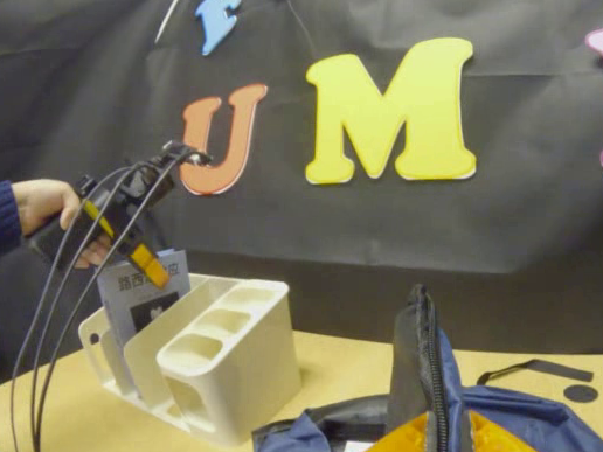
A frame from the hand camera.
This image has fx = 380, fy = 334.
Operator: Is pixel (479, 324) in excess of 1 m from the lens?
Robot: no
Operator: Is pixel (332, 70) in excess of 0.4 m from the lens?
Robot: yes
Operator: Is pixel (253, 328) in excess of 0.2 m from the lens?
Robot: yes
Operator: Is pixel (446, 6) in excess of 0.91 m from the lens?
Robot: no
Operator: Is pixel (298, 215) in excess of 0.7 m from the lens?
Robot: yes
